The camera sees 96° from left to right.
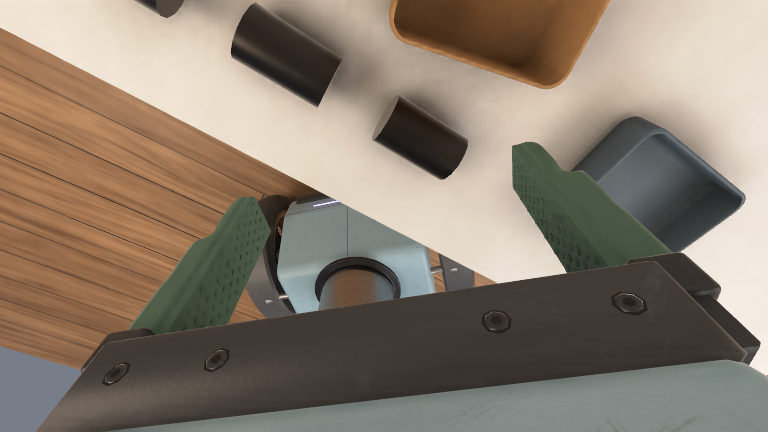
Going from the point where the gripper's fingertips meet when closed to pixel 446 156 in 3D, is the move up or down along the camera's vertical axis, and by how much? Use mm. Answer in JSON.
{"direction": "up", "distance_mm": 25}

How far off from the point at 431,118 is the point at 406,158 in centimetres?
2.9

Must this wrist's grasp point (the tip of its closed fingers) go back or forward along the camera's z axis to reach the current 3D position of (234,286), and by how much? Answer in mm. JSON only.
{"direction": "back", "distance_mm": 27}

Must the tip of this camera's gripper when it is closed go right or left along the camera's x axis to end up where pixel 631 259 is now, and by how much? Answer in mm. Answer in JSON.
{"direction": "right", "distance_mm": 56}

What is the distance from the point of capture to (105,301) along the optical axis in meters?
1.356

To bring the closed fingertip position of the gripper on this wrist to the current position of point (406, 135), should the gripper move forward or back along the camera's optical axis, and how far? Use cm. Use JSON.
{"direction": "forward", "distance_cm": 5.3}

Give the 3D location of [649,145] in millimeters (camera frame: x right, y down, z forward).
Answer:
(183, -49, 240)

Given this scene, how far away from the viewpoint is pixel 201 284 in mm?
109

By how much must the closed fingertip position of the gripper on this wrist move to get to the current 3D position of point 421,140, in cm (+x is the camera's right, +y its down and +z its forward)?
(2.3, -3.4, 5.5)

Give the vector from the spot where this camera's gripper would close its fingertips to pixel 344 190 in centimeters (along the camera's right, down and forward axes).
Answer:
(-2.9, -0.8, 11.2)

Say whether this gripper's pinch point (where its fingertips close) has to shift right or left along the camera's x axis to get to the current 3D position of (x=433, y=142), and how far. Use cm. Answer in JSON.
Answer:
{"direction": "right", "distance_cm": 3.0}

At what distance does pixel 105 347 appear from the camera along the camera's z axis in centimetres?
7.3

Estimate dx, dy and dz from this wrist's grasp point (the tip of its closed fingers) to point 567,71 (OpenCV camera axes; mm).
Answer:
(88, -58, 14)

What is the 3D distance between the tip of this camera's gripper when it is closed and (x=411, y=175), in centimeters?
10.9

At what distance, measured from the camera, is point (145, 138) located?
99.6cm

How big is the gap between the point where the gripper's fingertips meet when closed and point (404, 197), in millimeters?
116

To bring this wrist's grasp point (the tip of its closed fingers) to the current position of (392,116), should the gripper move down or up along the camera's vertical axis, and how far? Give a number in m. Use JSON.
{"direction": "up", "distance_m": 0.047}

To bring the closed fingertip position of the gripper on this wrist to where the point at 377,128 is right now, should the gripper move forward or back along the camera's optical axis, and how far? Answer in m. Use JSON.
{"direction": "forward", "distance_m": 0.069}

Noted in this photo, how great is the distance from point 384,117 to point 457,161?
5.3cm
